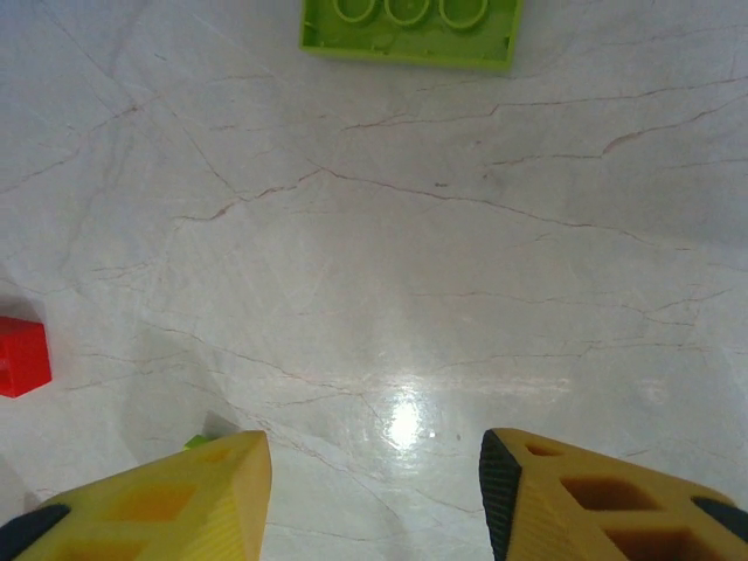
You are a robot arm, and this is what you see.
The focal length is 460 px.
Q1. From the viewpoint of someone facing the lens, which side is the lime green lego located at (407, 29) on when compared to the red lego located at (21, 357), left or right?
A1. left

Q2. If a curtain were drawn across the photo starting from the left edge, would the red lego located at (21, 357) be hidden before the centre is?
A2. yes

Q3. If the camera moved only as far as the red lego located at (21, 357) is away, would it still fall short of the lime green lego located at (407, 29)?
A3. no

